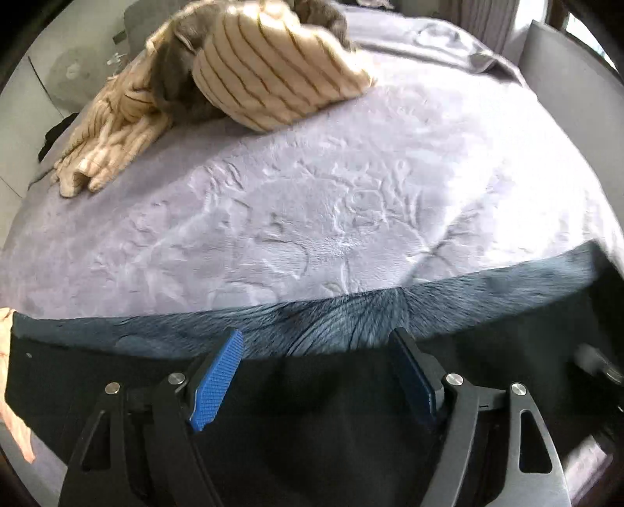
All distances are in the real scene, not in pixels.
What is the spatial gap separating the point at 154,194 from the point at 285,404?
248 millimetres

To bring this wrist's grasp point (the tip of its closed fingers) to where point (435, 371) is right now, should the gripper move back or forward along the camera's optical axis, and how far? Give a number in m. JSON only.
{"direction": "back", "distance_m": 0.054}

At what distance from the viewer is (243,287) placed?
0.554 ft

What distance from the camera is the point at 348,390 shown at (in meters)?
0.124

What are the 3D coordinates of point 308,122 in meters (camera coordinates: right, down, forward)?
(-0.005, -0.162, 0.234)

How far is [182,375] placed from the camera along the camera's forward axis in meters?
0.074

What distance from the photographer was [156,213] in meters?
0.206

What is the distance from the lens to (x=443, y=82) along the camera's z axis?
0.281 meters

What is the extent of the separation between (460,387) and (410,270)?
0.106 metres

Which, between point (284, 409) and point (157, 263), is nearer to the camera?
point (284, 409)

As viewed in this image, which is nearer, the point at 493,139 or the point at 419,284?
the point at 419,284

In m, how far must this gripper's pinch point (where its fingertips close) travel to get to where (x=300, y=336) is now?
0.017

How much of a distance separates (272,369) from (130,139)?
39.5 centimetres

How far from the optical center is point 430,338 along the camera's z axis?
13.6 centimetres

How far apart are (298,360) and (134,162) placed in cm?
35.3

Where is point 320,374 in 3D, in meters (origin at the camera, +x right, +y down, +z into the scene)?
(0.004, 0.063, 0.131)

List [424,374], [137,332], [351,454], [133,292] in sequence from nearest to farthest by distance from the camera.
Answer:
[424,374] → [351,454] → [137,332] → [133,292]

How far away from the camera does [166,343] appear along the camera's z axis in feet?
0.475

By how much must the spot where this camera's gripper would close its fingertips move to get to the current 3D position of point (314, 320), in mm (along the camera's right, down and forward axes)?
(1, -2, 17)

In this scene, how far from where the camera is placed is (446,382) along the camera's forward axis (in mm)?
69

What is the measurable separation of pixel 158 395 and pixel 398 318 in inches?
5.34

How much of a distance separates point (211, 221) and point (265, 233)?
0.053m

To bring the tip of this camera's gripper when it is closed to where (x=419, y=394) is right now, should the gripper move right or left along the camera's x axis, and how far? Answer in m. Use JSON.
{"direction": "right", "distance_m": 0.040}

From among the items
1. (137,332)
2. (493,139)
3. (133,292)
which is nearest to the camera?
(137,332)

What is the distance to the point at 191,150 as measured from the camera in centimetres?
24.1

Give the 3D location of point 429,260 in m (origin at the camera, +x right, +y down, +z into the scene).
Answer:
(0.086, -0.005, 0.163)

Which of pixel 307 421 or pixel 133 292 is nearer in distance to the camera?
pixel 307 421
